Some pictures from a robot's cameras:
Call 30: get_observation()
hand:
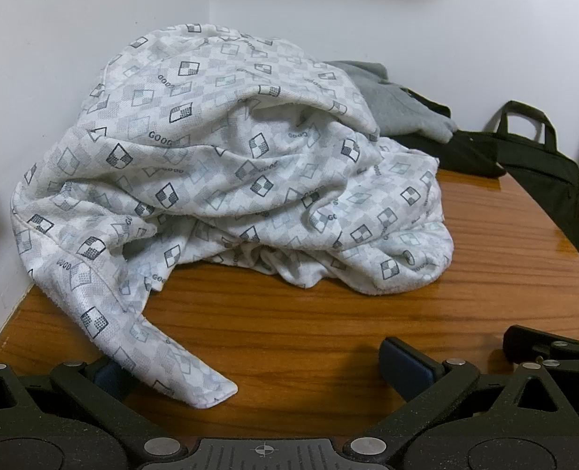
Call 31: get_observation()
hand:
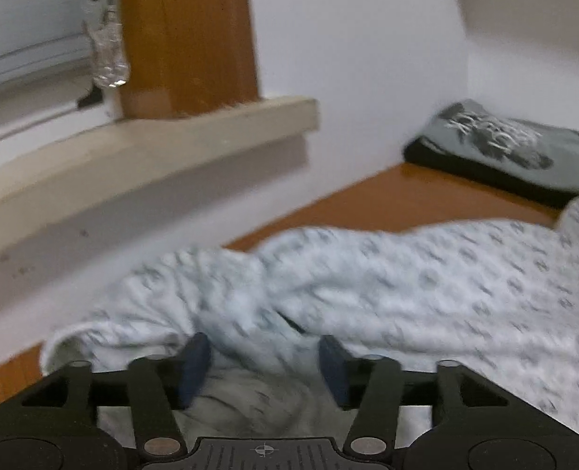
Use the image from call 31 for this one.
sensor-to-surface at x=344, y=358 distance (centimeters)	10.8
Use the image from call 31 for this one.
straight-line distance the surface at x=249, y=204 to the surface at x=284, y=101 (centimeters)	9.6
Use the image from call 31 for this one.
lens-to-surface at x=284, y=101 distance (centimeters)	27.2
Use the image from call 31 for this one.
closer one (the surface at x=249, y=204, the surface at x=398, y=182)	surface at x=249, y=204
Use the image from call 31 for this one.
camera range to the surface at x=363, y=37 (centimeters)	35.6
